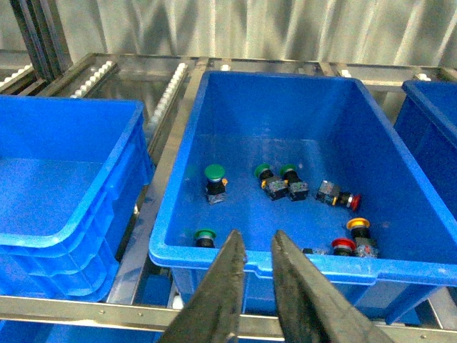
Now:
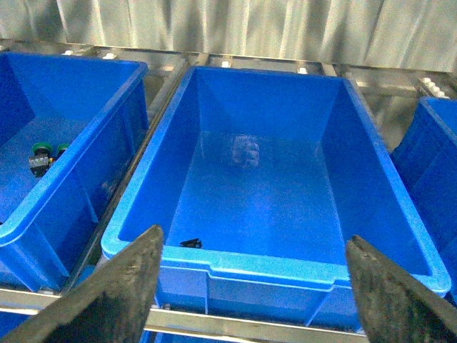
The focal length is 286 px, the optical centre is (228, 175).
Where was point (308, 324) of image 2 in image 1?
hidden
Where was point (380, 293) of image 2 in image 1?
on the gripper
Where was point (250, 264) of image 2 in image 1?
hidden
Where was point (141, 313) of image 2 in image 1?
on the gripper
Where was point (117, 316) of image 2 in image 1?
on the gripper
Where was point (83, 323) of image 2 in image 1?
on the gripper
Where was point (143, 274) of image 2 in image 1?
on the gripper
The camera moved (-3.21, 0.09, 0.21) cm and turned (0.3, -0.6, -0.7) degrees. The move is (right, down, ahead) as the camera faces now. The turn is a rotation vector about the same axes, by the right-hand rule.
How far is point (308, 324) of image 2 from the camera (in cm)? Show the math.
In image 1: hidden, so can't triangulate
Depth by eye ≈ 37.5 cm
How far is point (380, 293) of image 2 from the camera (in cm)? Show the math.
In image 1: it moves with the camera, so can't triangulate
Depth by eye ≈ 8.0 cm
